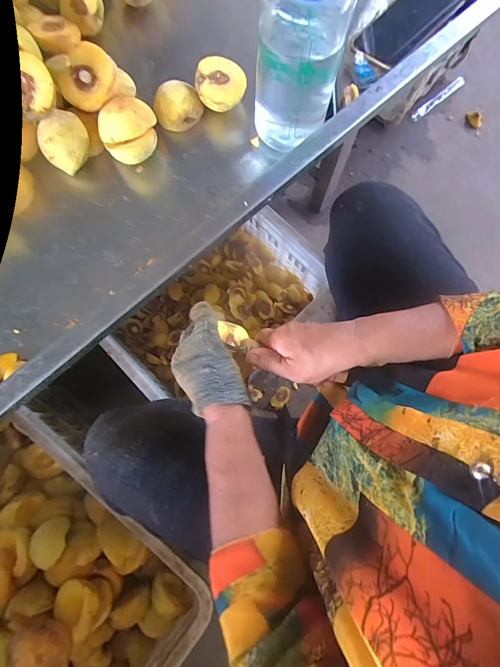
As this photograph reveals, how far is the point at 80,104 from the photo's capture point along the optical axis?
436 mm

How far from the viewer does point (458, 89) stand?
934 mm

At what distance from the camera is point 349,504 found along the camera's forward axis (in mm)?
256

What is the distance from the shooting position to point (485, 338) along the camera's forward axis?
0.943 feet

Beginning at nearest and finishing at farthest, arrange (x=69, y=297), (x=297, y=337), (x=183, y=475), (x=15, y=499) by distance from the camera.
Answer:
(x=297, y=337) → (x=183, y=475) → (x=69, y=297) → (x=15, y=499)

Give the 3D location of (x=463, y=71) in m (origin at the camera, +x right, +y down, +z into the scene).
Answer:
(0.580, -0.711, 0.941)

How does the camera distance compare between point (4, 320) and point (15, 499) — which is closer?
point (4, 320)

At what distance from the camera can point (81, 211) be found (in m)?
0.452

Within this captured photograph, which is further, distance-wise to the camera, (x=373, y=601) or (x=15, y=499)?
(x=15, y=499)

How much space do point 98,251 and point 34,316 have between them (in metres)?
0.111

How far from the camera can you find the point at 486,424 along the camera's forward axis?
210mm

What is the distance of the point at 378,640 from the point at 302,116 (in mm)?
522

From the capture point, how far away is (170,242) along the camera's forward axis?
1.440 feet

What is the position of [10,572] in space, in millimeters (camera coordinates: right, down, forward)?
(-334, 332, 482)

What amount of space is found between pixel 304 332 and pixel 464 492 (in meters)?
0.181

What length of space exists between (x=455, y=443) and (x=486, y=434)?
0.060 feet

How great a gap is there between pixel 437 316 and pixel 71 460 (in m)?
0.512

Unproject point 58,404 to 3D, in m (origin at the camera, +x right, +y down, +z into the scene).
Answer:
(-0.419, 0.156, 0.757)

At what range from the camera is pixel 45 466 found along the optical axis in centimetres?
56.1

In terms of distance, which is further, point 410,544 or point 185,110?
point 185,110

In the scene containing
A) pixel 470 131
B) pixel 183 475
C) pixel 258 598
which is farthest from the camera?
pixel 470 131

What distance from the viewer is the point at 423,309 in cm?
31.7

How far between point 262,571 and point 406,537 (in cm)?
12.7
